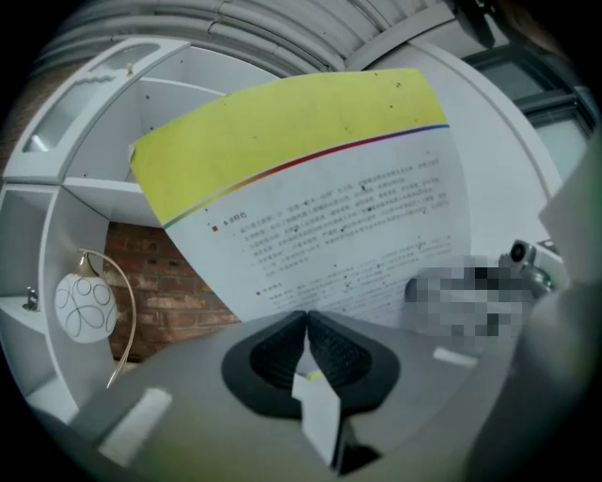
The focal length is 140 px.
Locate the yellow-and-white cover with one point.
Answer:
[310, 189]

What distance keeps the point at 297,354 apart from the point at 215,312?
0.487 m

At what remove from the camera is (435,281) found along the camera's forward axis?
73 mm

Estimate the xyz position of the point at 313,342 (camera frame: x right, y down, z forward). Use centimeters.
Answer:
(0.7, 7.7, 9.4)

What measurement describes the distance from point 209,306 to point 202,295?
0.046m

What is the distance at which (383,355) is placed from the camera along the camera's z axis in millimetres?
42

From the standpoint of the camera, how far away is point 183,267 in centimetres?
38.7

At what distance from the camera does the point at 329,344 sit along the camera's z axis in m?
0.076

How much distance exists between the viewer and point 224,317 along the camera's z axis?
0.435 meters

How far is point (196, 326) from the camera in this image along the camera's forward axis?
37.1 cm

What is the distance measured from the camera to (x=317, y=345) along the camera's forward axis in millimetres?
90

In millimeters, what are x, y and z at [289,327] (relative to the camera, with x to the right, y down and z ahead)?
(-10, 54, 81)

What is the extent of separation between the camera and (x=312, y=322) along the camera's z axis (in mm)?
95
